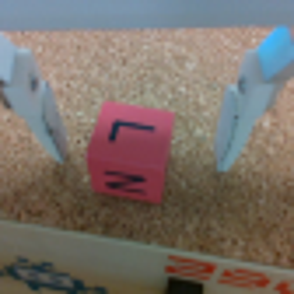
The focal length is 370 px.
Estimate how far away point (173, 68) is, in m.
0.25
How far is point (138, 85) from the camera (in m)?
0.24
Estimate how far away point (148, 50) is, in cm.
25.7
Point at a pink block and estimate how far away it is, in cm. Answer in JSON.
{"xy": [131, 145], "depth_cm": 16.4}
